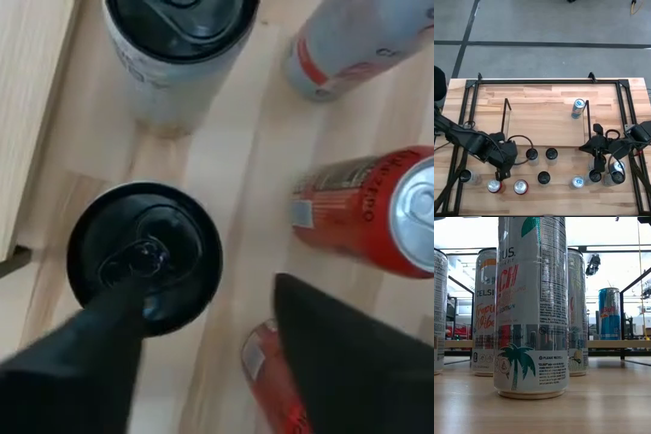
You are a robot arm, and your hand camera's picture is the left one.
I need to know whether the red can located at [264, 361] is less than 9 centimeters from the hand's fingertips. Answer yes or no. No.
